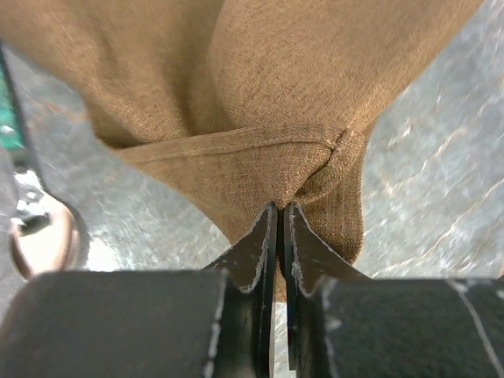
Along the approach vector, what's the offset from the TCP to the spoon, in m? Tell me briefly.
0.025 m in the pointing direction.
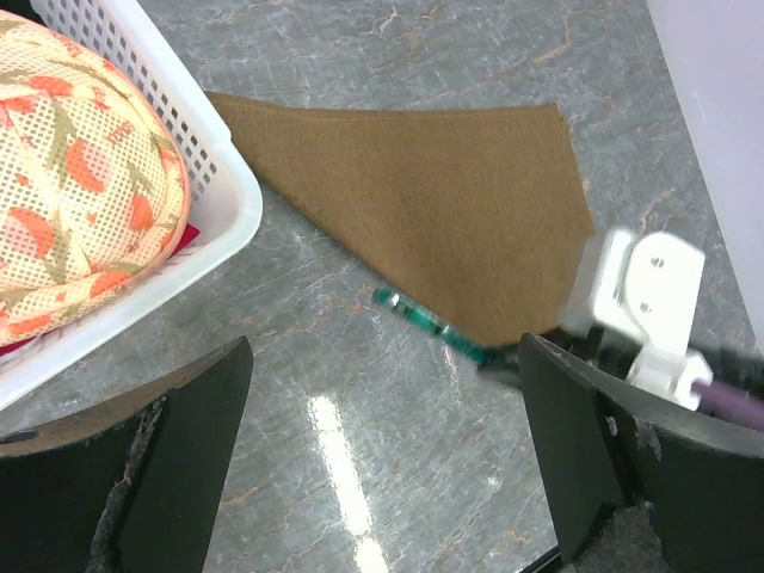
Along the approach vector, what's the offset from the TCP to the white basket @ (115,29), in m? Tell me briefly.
0.228 m in the pointing direction.
